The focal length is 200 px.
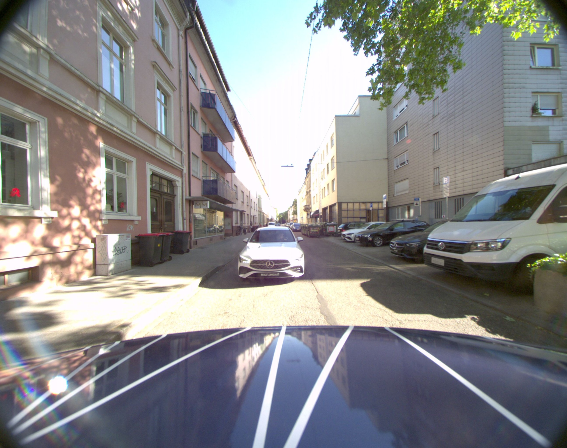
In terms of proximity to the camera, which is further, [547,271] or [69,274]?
[69,274]

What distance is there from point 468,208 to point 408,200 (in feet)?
52.4

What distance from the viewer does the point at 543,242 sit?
3.67 meters

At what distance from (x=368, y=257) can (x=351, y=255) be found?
85 centimetres

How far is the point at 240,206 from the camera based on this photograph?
949 inches

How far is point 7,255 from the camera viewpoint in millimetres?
3647

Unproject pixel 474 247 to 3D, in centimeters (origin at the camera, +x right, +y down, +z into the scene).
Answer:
(384, 42, 402)

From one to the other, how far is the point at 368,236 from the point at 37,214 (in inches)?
492

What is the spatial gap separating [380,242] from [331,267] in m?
5.71

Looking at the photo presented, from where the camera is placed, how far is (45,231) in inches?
166

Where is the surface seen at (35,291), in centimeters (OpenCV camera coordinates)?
(-499, 130, 399)

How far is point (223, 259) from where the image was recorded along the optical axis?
9.17m

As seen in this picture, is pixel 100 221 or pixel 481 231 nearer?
pixel 481 231

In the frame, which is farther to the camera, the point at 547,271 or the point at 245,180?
the point at 245,180

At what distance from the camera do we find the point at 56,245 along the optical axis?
4416mm

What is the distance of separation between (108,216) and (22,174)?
7.07ft

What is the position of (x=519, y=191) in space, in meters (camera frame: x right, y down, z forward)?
(5.19, -0.78, 4.40)

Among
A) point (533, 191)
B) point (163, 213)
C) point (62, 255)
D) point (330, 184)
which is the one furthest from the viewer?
point (330, 184)

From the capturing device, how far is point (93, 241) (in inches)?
208

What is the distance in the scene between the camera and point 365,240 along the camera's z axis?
11.6 metres

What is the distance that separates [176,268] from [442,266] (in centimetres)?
777

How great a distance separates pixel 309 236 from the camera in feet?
66.7

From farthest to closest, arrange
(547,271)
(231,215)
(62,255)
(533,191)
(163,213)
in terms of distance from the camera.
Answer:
(231,215), (163,213), (62,255), (533,191), (547,271)
